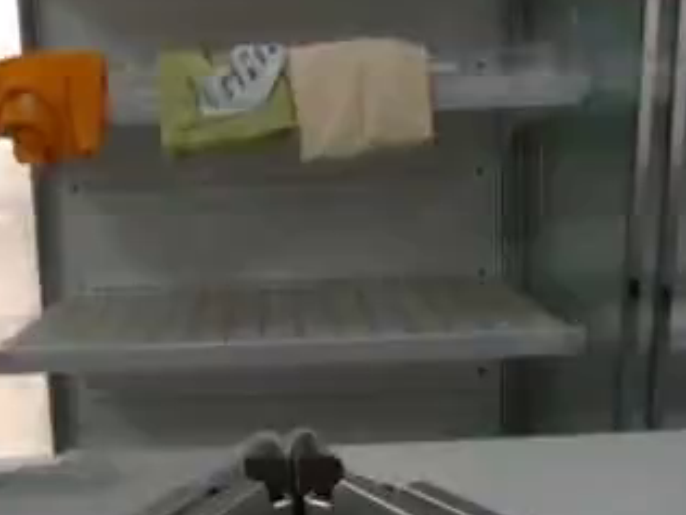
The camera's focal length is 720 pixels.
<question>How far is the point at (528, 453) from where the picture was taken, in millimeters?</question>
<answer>531</answer>
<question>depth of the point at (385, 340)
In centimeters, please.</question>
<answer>106</answer>
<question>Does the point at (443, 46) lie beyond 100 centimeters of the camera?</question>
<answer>Yes</answer>
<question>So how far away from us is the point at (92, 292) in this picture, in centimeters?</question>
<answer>138</answer>
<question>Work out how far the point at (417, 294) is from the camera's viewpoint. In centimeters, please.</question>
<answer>131</answer>
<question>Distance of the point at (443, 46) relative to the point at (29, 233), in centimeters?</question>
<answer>95</answer>
